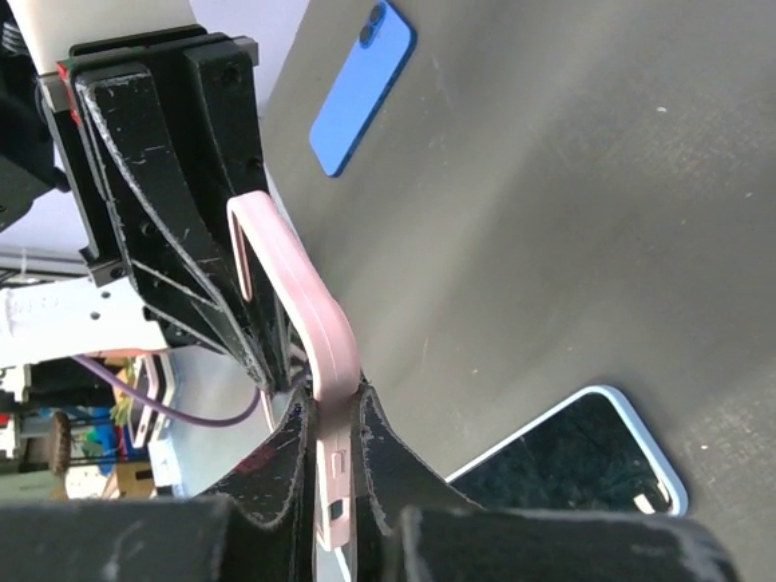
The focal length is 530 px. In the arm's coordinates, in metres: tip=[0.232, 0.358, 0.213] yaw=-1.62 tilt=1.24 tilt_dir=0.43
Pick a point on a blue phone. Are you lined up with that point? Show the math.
Blue phone: pixel (376, 59)
Where the gripper would land if lowered straight down: (648, 395)
Error right in the picture ≈ -0.195 m
Error up in the picture ≈ 0.282 m
Picture right, in the arm's axes = (cos(yaw), sin(yaw)) = (cos(-1.62), sin(-1.62)) = (-0.049, -0.999)
Picture up, in the arm's axes = (-sin(yaw), cos(yaw)) = (0.999, -0.049)
Move = error right × picture right + error up × picture up = -0.195 × (-0.049, -0.999) + 0.282 × (0.999, -0.049) = (0.291, 0.181) m
New position = tip + move = (0.232, 0.358) + (0.291, 0.181) = (0.523, 0.539) m
Distance to move = √(0.291² + 0.181²) = 0.343 m
Lined up (within 0.02 m)? 0.343 ≥ 0.02, so no
